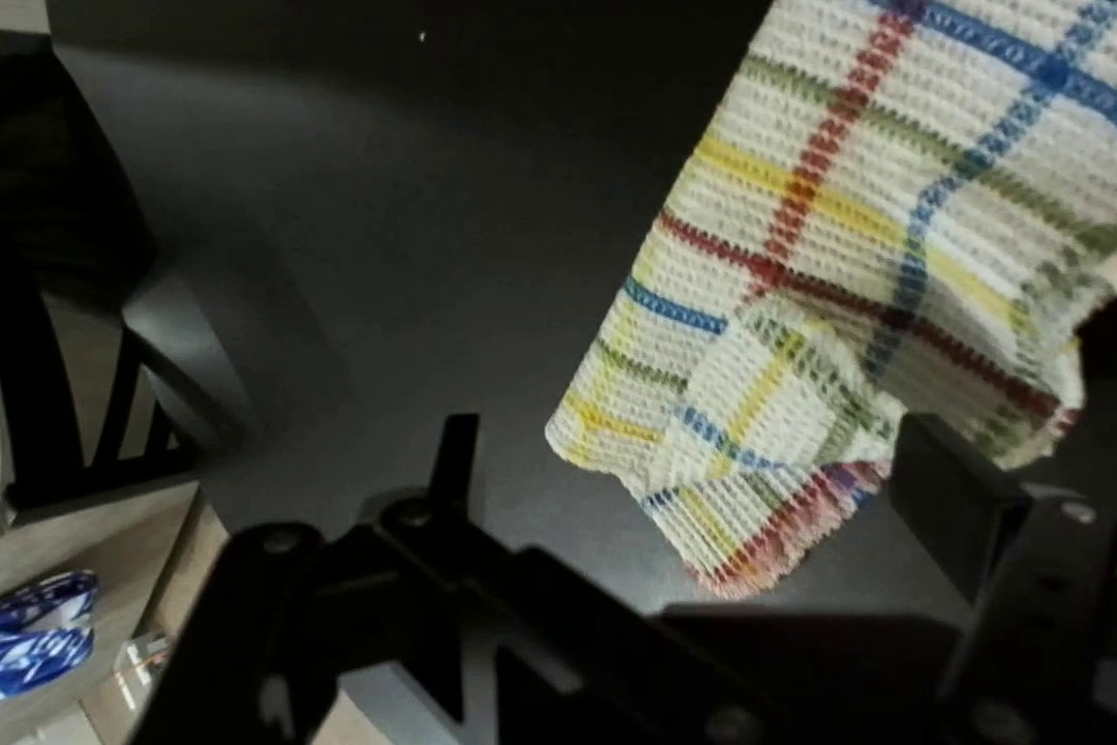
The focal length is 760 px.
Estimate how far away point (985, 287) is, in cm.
21.1
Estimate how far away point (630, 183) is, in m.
0.306
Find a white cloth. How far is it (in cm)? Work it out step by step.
Pixel: (848, 233)
Edge pixels: (693, 151), (1080, 360)
Size in the image = sqrt((1080 - 693)^2 + (360 - 151)^2) = 440 px
Physical size: about 12.8 cm
Distance from the camera = focal length * physical size / size in the image = 760 * 12.8 / 440 = 22.1 cm
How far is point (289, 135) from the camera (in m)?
0.455
